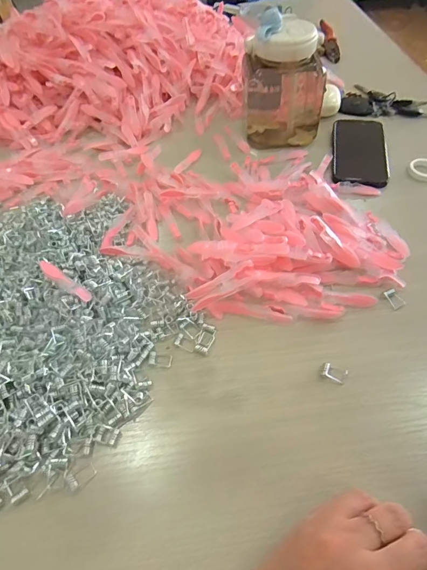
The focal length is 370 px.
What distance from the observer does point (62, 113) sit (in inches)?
24.49

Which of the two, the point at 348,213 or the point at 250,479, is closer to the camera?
the point at 250,479

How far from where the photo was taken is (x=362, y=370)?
13.81 inches

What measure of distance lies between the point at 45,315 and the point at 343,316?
12.24 inches

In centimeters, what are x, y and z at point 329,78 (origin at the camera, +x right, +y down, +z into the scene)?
(21.5, -38.2, 68.0)

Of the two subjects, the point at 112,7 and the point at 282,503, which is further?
the point at 112,7

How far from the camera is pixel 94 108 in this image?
2.032ft

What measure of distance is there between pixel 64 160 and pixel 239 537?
1.774 ft

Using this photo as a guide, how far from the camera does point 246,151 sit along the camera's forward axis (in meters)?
0.564

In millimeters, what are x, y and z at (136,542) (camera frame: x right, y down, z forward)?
(-58, 195, 279)

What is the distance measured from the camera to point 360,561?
8.29 inches

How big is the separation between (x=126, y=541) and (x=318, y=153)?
0.517 m

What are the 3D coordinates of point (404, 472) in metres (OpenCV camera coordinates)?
(0.154, 0.151, 0.297)

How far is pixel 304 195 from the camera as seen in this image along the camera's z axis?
0.482m

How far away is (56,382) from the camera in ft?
1.115

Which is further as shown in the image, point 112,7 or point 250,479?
point 112,7

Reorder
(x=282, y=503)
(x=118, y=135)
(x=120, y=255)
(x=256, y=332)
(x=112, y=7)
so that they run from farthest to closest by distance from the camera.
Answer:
(x=112, y=7) → (x=118, y=135) → (x=120, y=255) → (x=256, y=332) → (x=282, y=503)

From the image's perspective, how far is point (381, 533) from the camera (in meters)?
0.223

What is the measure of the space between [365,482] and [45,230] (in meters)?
0.440

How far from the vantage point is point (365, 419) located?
1.068ft

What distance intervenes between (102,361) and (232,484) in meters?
0.160

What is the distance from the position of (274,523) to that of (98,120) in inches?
24.42

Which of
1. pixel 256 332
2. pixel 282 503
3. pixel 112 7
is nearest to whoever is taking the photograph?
pixel 282 503
